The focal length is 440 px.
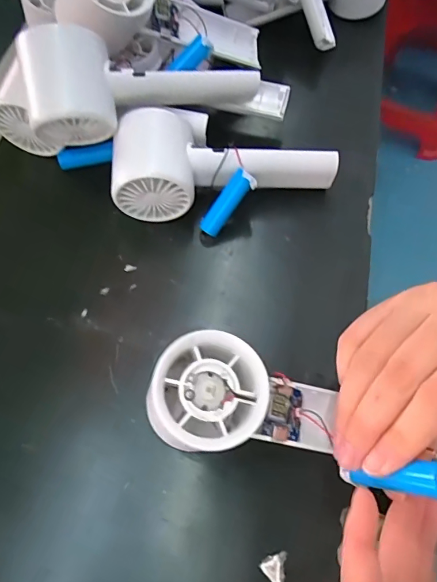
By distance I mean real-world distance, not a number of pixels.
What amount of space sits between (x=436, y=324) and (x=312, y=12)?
0.319 metres

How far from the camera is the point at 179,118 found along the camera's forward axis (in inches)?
12.11

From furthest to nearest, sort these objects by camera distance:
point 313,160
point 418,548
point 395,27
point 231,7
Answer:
point 395,27 → point 231,7 → point 313,160 → point 418,548

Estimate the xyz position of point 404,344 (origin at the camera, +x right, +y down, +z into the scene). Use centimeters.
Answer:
(8.3, 2.4, 19.4)

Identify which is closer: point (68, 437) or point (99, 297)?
point (68, 437)

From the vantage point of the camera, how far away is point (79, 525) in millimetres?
242

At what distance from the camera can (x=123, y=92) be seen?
29.1 cm

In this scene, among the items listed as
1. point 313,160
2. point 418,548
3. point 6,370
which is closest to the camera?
point 418,548

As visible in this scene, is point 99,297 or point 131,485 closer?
point 131,485

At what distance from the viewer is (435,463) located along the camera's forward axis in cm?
17.6

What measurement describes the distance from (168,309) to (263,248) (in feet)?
0.269

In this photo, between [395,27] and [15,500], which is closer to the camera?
[15,500]

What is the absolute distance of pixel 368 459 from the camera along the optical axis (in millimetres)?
188

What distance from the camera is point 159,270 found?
308mm

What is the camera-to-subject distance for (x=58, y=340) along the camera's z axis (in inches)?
11.23

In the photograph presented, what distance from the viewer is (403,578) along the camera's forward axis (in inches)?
6.92

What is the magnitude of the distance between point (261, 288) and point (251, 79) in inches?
5.89

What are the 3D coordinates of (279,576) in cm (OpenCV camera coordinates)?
(3.2, 14.9, 22.9)

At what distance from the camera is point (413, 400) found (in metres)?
0.184

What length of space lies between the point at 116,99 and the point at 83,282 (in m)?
0.127

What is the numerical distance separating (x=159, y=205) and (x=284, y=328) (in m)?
0.121

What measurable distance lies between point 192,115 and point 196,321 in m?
0.149

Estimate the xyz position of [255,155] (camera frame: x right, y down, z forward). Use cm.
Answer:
(2.6, -9.5, 30.4)
